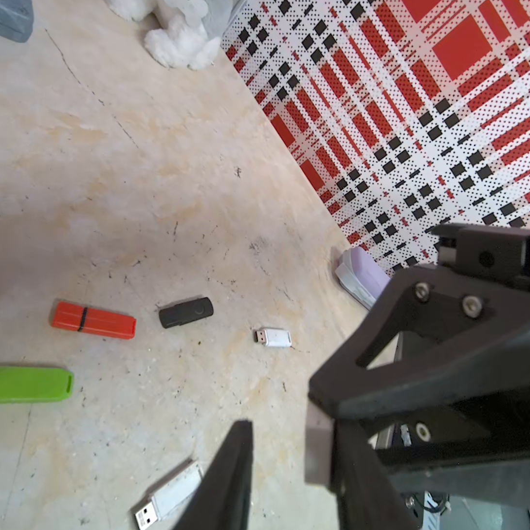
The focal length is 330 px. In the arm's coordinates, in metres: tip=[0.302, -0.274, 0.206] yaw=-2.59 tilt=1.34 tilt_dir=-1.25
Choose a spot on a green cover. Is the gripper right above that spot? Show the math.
Green cover: at (3, 384)
Where the gripper would land: (292, 434)
Offset right in the image ≈ -0.063 m
Offset up in the image ≈ 0.054 m
Image right, in the arm's axes = (cos(yaw), sin(yaw)) = (cos(-2.59), sin(-2.59)) = (-0.852, -0.524)
Image up, in the arm's axes = (-sin(yaw), cos(yaw)) = (0.524, -0.852)
Move = offset right × image right + offset up × image up = -0.063 × (-0.852, -0.524) + 0.054 × (0.524, -0.852) = (0.082, -0.013) m
Target = tip + move = (0.302, -0.274) + (0.082, -0.013) = (0.384, -0.287) m
Distance to move = √(0.082² + (-0.013)²) = 0.083 m
Lined up (within 0.02 m)? 0.083 ≥ 0.02, so no
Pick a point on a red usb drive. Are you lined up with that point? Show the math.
Red usb drive: at (74, 318)
Where the gripper would land: (292, 434)
Offset right in the image ≈ -0.045 m
Offset up in the image ≈ 0.105 m
Image right, in the arm's axes = (cos(yaw), sin(yaw)) = (cos(-2.59), sin(-2.59)) = (-0.852, -0.524)
Image up, in the arm's axes = (-sin(yaw), cos(yaw)) = (0.524, -0.852)
Move = offset right × image right + offset up × image up = -0.045 × (-0.852, -0.524) + 0.105 × (0.524, -0.852) = (0.093, -0.066) m
Target = tip + move = (0.302, -0.274) + (0.093, -0.066) = (0.395, -0.340) m
Distance to move = √(0.093² + (-0.066)²) = 0.114 m
Lined up (within 0.02 m)? 0.114 ≥ 0.02, so no
